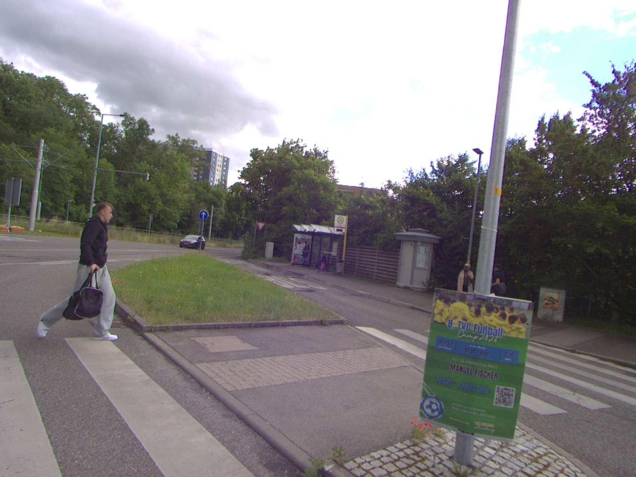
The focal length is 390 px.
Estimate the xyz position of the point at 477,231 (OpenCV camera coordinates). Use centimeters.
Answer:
(769, -32, 1868)

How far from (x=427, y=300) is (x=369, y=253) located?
7.22m

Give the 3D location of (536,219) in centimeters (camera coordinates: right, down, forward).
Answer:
(809, -69, 1433)

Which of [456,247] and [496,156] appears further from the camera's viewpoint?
[456,247]

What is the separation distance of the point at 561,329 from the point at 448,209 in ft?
36.4

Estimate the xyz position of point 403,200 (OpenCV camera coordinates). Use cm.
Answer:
(487, -206, 2233)

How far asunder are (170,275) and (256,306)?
411 centimetres

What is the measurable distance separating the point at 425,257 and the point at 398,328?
9226mm

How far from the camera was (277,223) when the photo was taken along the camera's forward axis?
35592 millimetres

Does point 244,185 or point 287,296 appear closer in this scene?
point 287,296

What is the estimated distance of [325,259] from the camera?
2486cm

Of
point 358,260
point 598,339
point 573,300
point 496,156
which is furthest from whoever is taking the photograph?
point 358,260

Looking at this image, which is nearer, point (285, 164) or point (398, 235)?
point (398, 235)

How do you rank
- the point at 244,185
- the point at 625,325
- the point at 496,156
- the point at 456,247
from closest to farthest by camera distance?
1. the point at 496,156
2. the point at 625,325
3. the point at 456,247
4. the point at 244,185

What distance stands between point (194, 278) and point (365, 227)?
46.0 ft

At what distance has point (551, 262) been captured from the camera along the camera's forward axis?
51.8 ft

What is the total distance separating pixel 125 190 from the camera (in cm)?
7013

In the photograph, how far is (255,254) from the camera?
1330 inches

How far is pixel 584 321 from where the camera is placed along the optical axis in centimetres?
1442

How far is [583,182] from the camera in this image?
1319 centimetres

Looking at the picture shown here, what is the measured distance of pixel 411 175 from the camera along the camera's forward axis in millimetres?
22944

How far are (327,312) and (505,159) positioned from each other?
6.37m

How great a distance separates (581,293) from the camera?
51.4 feet
